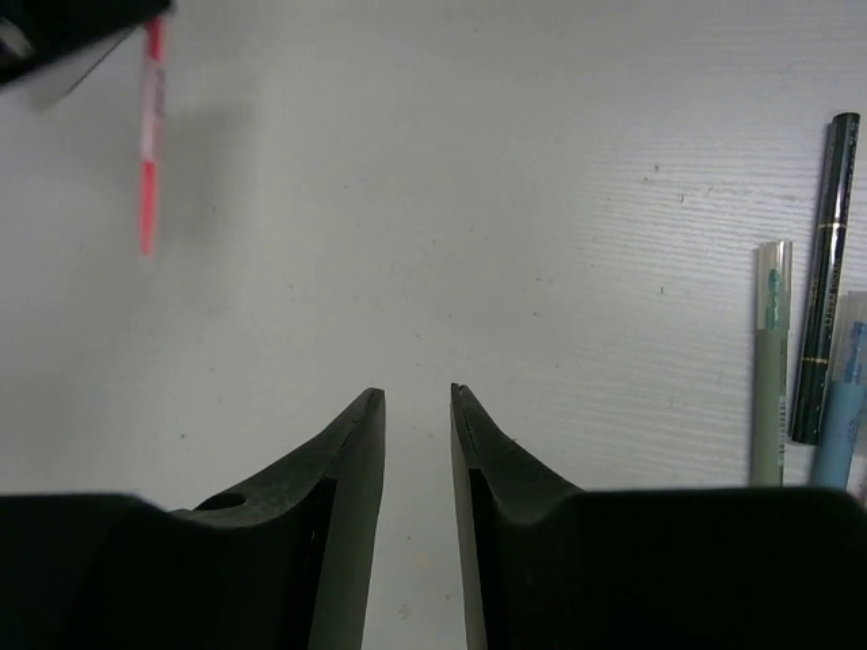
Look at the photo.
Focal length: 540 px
If the robot was trying to centre the grey-green pen at pixel (775, 256), did its aim overshoot to the left?
Answer:
yes
If pixels are streamed from the bottom row upward, does the light blue pen at pixel (847, 389) arrive after the black pen at pixel (829, 243)?
Answer:
no
Could the gripper sweep through the whole right half of the photo and hit the grey-green pen at pixel (775, 256)?
Answer:
yes
With y growing downward, would a filter keeping objects whose y is greater than the y of the light blue pen at pixel (847, 389) keep the black pen at pixel (829, 243)?
Answer:
no
